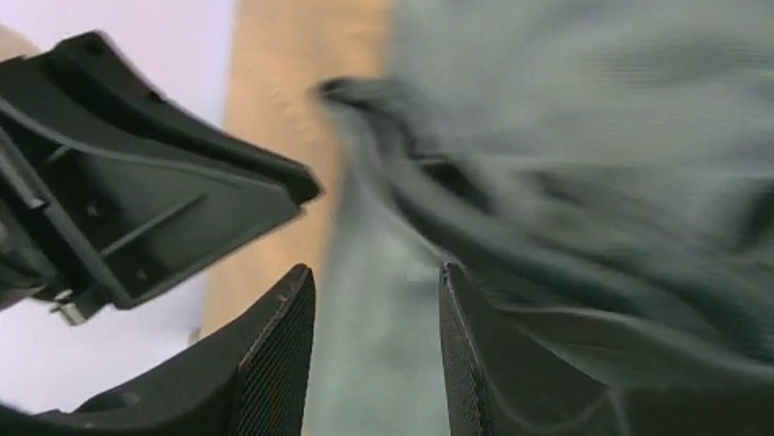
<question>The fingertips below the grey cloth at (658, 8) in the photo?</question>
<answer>yes</answer>
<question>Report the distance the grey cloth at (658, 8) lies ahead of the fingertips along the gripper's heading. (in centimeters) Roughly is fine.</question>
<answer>5 cm</answer>
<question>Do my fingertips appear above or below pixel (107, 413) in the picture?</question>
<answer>above</answer>
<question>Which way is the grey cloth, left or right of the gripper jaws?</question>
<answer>right</answer>
